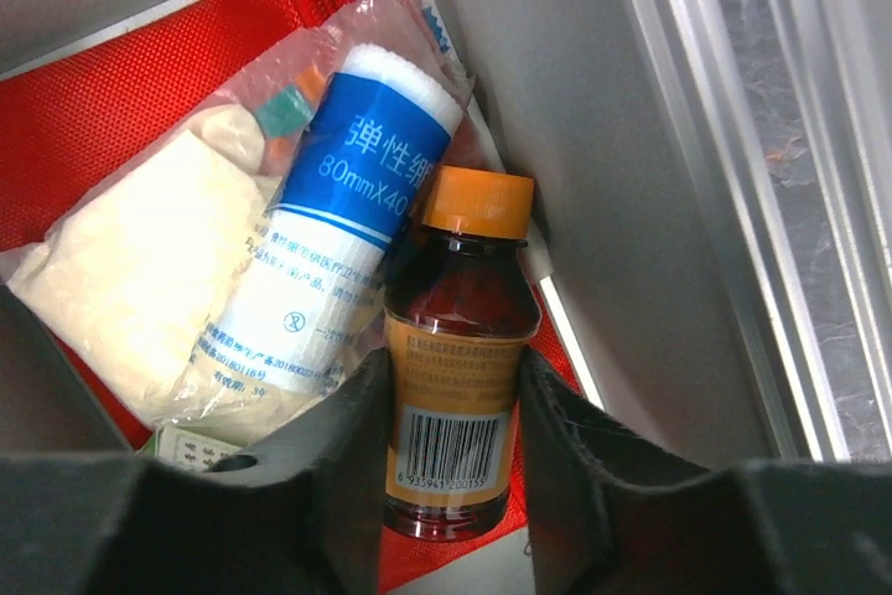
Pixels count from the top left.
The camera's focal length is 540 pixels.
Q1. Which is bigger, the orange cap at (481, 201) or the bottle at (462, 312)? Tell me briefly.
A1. I think the bottle.

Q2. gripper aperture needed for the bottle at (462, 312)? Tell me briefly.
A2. About 32 millimetres.

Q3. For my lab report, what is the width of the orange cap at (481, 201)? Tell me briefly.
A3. That'd be about 15 millimetres.

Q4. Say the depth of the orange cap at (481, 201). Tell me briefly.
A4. 128 millimetres from the camera.

